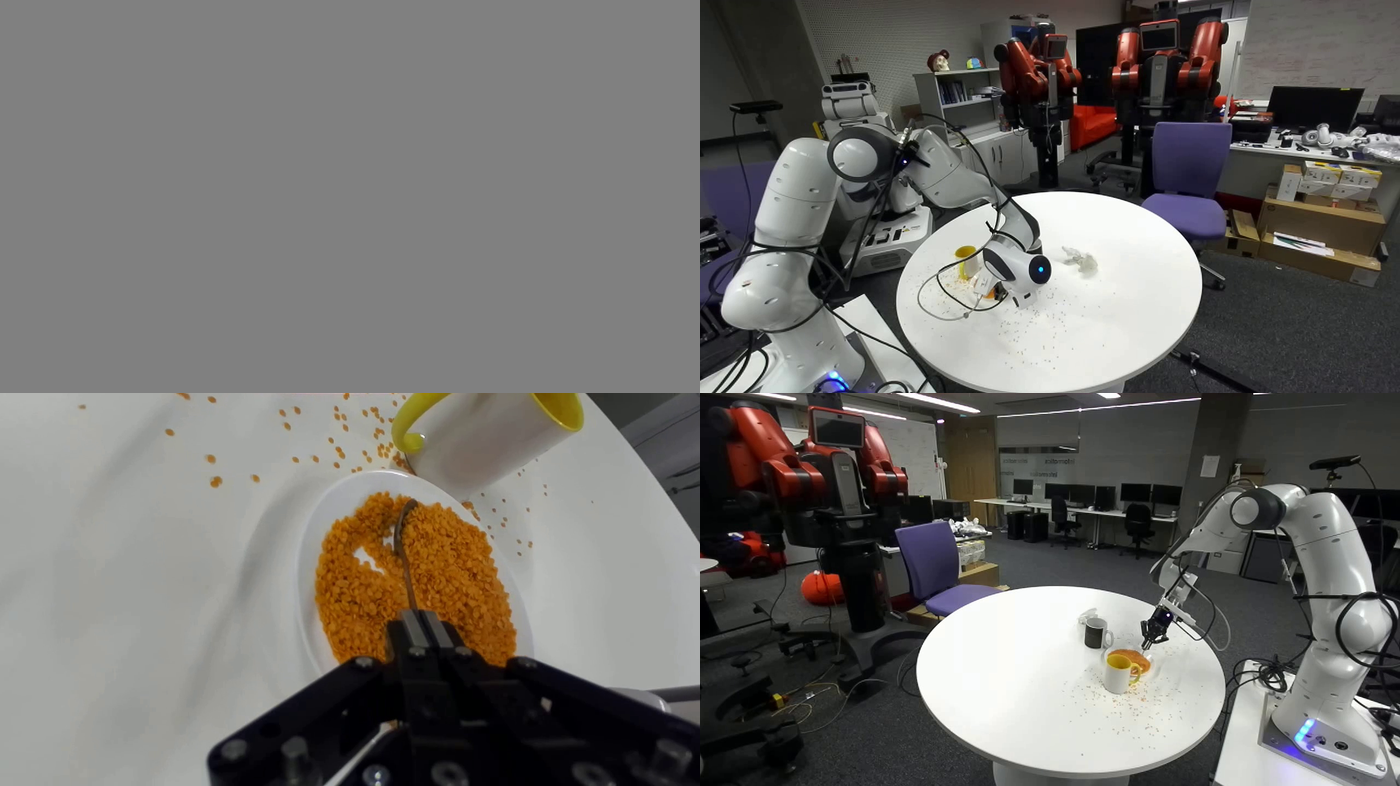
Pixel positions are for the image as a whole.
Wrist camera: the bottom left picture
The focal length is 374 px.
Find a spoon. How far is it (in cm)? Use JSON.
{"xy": [402, 555], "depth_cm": 23.6}
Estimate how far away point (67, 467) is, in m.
0.16
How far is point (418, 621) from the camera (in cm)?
15.3
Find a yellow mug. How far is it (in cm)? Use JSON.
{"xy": [481, 442], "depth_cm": 25.0}
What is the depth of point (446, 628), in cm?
15.0
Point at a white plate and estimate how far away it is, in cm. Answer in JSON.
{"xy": [311, 584], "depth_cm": 19.4}
